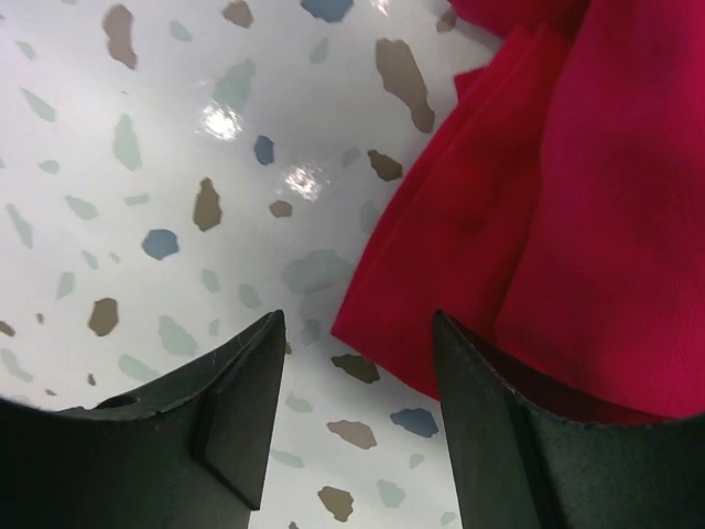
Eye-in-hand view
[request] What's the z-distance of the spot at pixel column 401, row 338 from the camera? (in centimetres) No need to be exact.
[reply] 15 centimetres
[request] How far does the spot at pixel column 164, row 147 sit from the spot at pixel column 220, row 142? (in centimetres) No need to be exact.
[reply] 2 centimetres
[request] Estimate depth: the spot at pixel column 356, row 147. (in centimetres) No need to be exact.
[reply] 14 centimetres
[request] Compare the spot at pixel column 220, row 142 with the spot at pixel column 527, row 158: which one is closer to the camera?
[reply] The spot at pixel column 527, row 158
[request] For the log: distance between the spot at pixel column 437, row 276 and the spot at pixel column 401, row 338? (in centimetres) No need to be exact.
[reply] 3 centimetres
